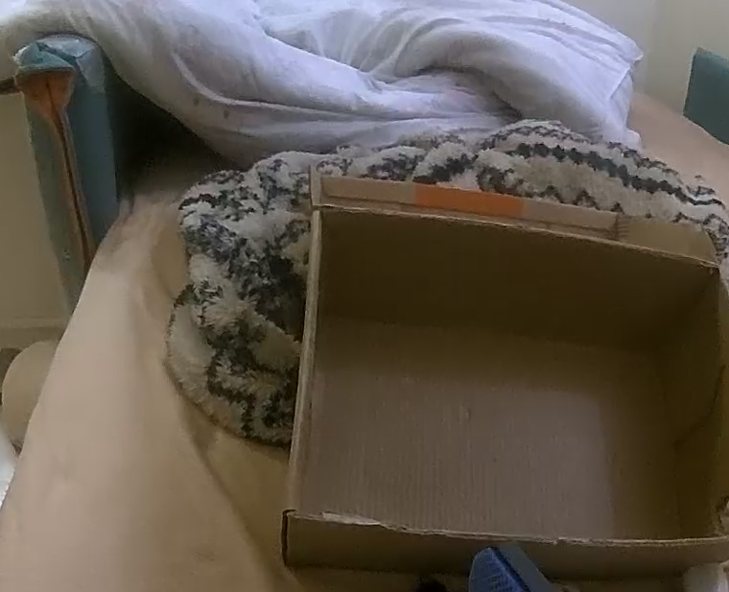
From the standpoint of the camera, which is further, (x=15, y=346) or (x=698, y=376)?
(x=15, y=346)

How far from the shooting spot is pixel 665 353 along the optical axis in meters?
0.426

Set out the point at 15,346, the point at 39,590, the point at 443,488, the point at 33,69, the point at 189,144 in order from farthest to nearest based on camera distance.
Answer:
the point at 15,346
the point at 189,144
the point at 33,69
the point at 443,488
the point at 39,590

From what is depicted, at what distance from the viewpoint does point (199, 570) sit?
0.951 feet

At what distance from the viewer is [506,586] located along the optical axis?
9.6 cm

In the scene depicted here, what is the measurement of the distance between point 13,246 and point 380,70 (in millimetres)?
633

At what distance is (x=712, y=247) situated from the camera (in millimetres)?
377

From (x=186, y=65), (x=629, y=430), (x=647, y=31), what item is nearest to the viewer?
(x=629, y=430)

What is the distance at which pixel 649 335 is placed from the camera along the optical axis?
423 millimetres

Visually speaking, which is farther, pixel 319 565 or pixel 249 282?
pixel 249 282

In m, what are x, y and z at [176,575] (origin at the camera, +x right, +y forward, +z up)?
(-0.098, 0.285, -0.153)

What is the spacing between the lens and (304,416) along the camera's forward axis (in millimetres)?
274

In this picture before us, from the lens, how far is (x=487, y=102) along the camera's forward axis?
0.837 m

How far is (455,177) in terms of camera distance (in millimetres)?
574

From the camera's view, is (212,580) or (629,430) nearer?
(212,580)

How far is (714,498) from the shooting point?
1.081 feet

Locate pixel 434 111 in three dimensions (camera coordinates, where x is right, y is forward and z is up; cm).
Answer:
(10.1, 76.9, 24.6)

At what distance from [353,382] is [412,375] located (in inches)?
1.65

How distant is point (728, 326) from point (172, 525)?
1.247ft

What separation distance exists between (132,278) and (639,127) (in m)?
1.245

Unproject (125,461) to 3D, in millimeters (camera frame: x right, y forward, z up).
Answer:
(-153, 348, -106)

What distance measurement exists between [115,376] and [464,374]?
0.850ft

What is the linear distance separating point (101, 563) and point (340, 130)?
21.56 inches
